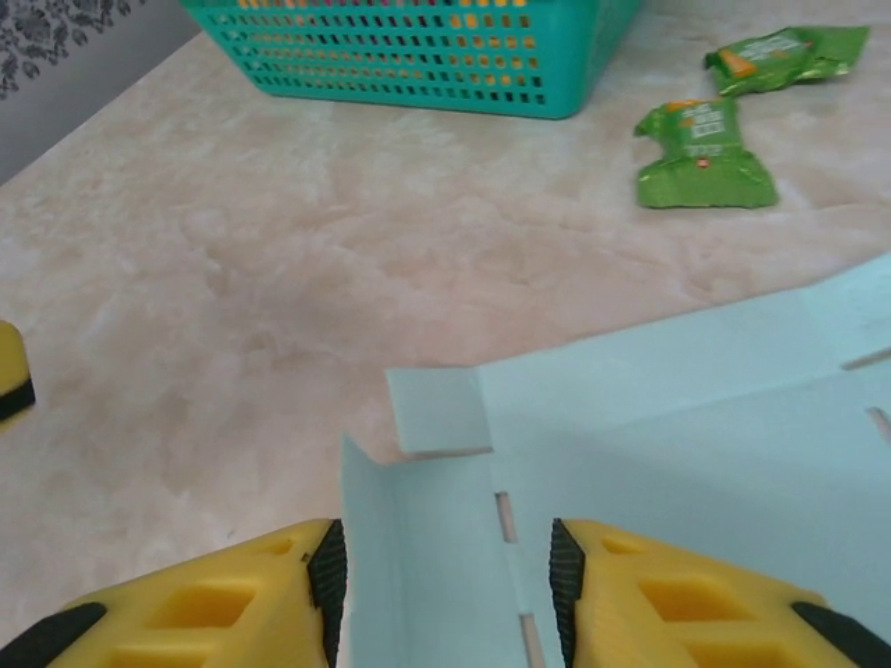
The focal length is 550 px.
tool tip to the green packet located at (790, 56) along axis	28.0 centimetres
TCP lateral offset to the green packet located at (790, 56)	19.8 centimetres to the right
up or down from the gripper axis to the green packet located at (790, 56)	up
